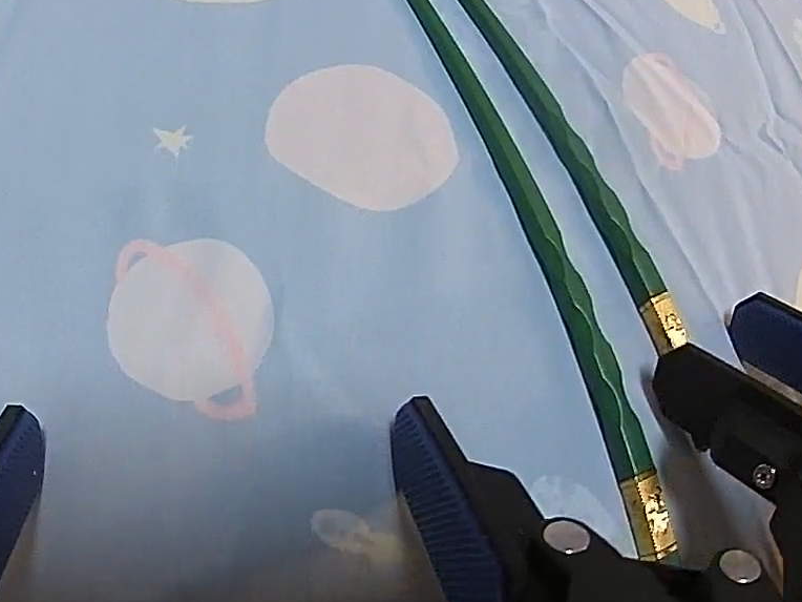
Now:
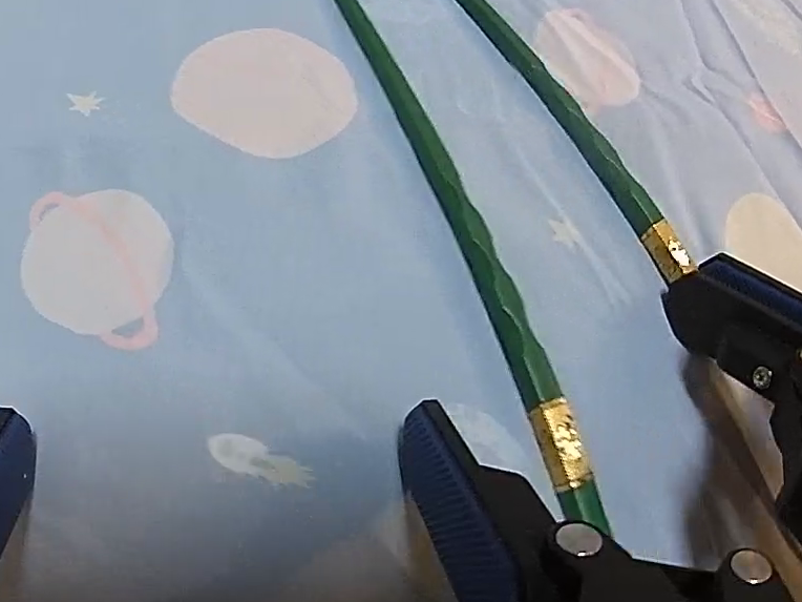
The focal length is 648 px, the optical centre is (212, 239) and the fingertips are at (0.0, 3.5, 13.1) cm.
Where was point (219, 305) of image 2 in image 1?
[318, 372]
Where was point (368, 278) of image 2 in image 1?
[472, 343]
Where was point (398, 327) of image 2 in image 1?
[499, 395]
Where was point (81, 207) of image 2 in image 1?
[171, 258]
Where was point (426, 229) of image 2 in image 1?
[528, 291]
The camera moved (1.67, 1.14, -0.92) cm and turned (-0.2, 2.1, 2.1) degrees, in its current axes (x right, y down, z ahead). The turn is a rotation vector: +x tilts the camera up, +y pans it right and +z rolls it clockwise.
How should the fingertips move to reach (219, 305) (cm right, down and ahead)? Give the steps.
In image 1: (318, 372)
Lens distortion: small
With the camera's turn undone = (318, 372) rotated by (0.2, -2.1, -2.1) degrees = (298, 365)
Shift in x = 298 - 219 = 79 px
Pixels from centre = 298 - 212 = 86 px
Depth = (focal length · move right - pixels from centre · move ahead) / shift = (648 · 1.67 - 86 · (-0.92)) / 79 = (1082.16 - (-79.12)) / 79 = 1161.28 / 79 = 14.7 cm
Right of the camera = (x - centre x) · depth / focal length = (219 - 212) · 14.7 / 648 = 0.2 cm
Down from the camera = (y - centre y) · depth / focal length = (305 - 239) · 14.7 / 648 = 1.5 cm
From the fingertips = (right, down, depth) - fingertips = (0.2, 1.5, 14.7) - (0.0, 3.5, 13.1) = (0.2, -2.0, 1.6) cm
If I closed now, would that point be between the fingertips? no
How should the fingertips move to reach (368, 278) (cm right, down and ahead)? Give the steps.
In image 1: (472, 343)
Lens distortion: too large to triangulate
Depth by eye ≈ 14.1 cm
Right of the camera = (x - centre x) · depth / focal length = (368 - 212) · 14.1 / 648 = 3.4 cm
Down from the camera = (y - centre y) · depth / focal length = (278 - 239) · 14.1 / 648 = 0.8 cm
From the fingertips = (right, down, depth) - fingertips = (3.4, 0.8, 14.1) - (0.0, 3.5, 13.1) = (3.4, -2.7, 1.0) cm
If I closed now, would that point be between the fingertips? no
